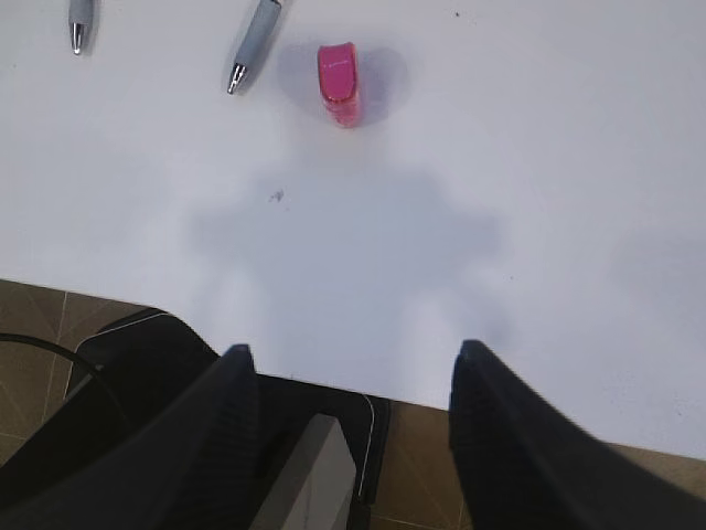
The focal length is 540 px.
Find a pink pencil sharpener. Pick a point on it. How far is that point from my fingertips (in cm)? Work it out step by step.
Where the fingertips would meet: at (349, 357), depth ≈ 12.1 cm
Pink pencil sharpener: at (339, 80), depth ≈ 26.3 cm
Forward = object depth - fingertip depth = 26.3 - 12.1 = 14.2 cm
Right of the fingertips ≈ -0.6 cm
Down from the fingertips ≈ -10.5 cm
Total distance = √(forward² + right² + down²) = √(14.2² + (-0.6)² + (-10.5)²) = 17.7 cm
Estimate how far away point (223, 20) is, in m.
0.309
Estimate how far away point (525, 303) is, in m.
0.284
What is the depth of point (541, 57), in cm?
29.2
